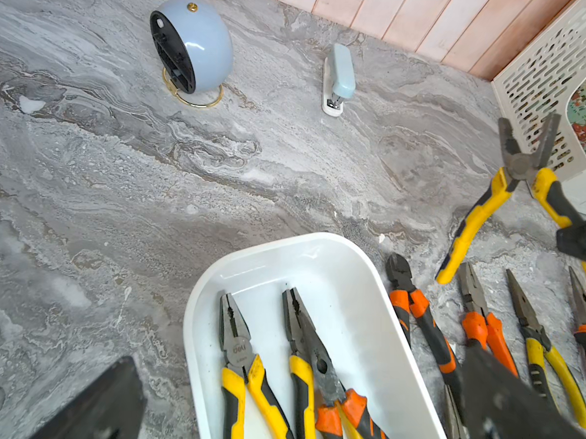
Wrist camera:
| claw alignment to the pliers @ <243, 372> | 45 millimeters left, 150 millimeters down |
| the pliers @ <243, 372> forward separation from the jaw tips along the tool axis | 100 millimeters |
